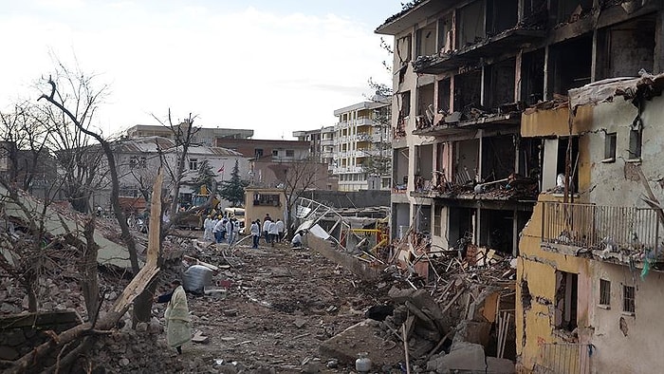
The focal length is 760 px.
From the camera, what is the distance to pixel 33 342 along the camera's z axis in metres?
11.3

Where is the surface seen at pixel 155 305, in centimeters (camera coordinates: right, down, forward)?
(-491, 328, 2097)

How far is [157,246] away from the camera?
12.9m

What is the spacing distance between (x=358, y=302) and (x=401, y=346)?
6671 millimetres

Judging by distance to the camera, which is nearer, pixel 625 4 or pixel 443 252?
pixel 625 4

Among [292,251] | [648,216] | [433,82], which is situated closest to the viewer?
[648,216]

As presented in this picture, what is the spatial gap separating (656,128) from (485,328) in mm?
7158

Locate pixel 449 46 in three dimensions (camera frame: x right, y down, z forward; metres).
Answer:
(4.65, -5.55, 29.97)

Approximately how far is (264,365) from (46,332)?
7518 mm

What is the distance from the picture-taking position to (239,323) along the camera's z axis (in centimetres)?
2097

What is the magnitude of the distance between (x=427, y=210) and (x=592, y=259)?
63.7ft

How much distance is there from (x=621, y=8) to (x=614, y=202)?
8.11 metres

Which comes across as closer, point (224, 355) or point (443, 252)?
point (224, 355)

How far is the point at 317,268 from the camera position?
3234cm

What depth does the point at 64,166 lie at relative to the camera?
86.3 feet

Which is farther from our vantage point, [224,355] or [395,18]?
[395,18]

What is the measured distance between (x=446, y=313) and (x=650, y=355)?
23.3 feet

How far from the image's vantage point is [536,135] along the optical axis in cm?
1555

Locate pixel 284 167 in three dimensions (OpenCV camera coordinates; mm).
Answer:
(-4678, -1899, 73750)

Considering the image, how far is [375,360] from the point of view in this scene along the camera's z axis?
17016 millimetres

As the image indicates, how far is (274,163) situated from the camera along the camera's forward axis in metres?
74.1

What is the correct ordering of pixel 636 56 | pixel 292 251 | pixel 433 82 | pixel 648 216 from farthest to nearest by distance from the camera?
pixel 292 251
pixel 433 82
pixel 636 56
pixel 648 216

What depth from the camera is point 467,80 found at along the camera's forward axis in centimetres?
2906
